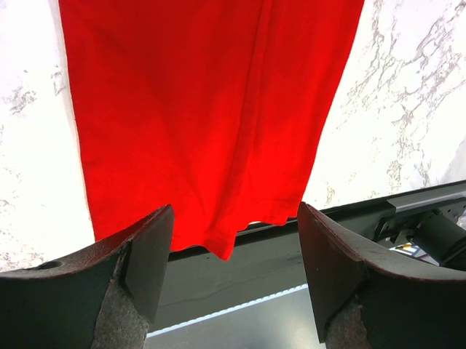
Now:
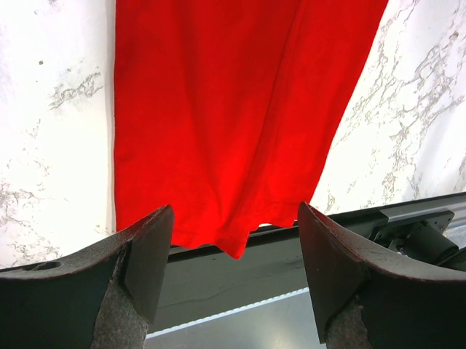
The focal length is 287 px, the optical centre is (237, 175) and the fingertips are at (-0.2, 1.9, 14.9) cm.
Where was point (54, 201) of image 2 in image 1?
[30, 207]
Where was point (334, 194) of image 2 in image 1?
[333, 186]
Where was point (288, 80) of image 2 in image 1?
[266, 69]
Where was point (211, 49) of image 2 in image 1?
[173, 41]
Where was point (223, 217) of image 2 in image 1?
[207, 218]
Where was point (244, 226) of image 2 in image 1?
[230, 226]
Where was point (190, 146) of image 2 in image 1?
[162, 147]
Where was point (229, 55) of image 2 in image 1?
[194, 47]
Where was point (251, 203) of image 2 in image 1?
[235, 203]
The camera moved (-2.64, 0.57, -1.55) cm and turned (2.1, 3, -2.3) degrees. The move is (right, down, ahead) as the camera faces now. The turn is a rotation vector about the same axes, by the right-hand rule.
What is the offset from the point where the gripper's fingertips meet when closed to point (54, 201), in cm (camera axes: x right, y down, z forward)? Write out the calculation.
Same point in image 1: (30, 207)
Lens distortion: small
Without the rotation = (30, 207) rotated by (-2.1, -3, 2.3) degrees = (4, 210)
Shift in x = 4 - 54 = -50 px
Pixels from centre = 4 - 237 = -233 px
Depth = (focal length * move right - pixels from centre * move ahead) / shift = (287 * (-2.64) - (-233) * (-1.55)) / (-50) = (-757.68 - 361.15) / (-50) = -1118.83 / (-50) = 22.4 cm
Right of the camera ~ -14.5 cm
Down from the camera ~ 2.0 cm
Offset = (right, down, depth) - fingertips = (-14.5, 2.0, 22.4) - (-0.2, 1.9, 14.9) = (-14.3, 0.1, 7.5) cm
Between the fingers? no
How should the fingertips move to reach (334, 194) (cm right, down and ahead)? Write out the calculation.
Same point in image 1: (333, 186)
Lens distortion: small
Without the rotation = (333, 186) rotated by (-2.1, -3, 2.3) degrees = (316, 200)
Shift in x = 316 - 334 = -18 px
Pixels from centre = 316 - 237 = 79 px
Depth = (focal length * move right - pixels from centre * move ahead) / shift = (287 * (-2.64) - 79 * (-1.55)) / (-18) = (-757.68 - (-122.45)) / (-18) = -635.23 / (-18) = 35.3 cm
Right of the camera ~ 12.1 cm
Down from the camera ~ 2.3 cm
Offset = (right, down, depth) - fingertips = (12.1, 2.3, 35.3) - (-0.2, 1.9, 14.9) = (12.3, 0.4, 20.4) cm
Between the fingers? no
